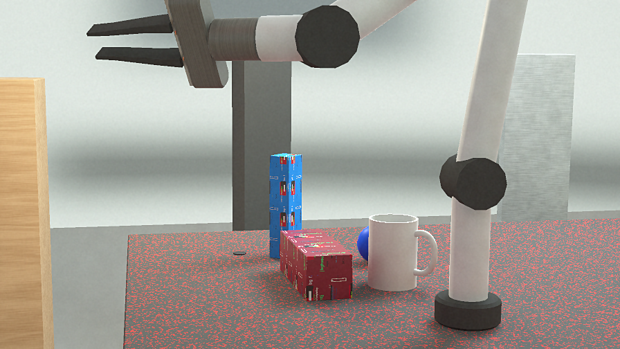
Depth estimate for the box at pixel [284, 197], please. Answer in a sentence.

Seen from the camera, the box at pixel [284, 197] lies at a depth of 143.1 centimeters.

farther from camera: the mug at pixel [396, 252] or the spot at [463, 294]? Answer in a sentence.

Given the mug at pixel [396, 252] and the spot at [463, 294], the farther one from the lens is the mug at pixel [396, 252].

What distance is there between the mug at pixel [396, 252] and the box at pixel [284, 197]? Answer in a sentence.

The distance from the mug at pixel [396, 252] to the box at pixel [284, 197] is 26.6 centimeters.

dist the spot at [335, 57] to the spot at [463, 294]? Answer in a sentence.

The vector from the spot at [335, 57] to the spot at [463, 294] has a length of 38.7 centimeters.

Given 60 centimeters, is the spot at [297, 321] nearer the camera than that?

no

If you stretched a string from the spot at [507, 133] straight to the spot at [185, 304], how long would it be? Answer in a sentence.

The real-world distance between the spot at [507, 133] and the spot at [185, 304] is approximately 166.1 centimeters.

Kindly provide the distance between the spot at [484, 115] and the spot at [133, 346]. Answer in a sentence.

Taking depth into account, the spot at [484, 115] and the spot at [133, 346] are 52.0 centimeters apart.

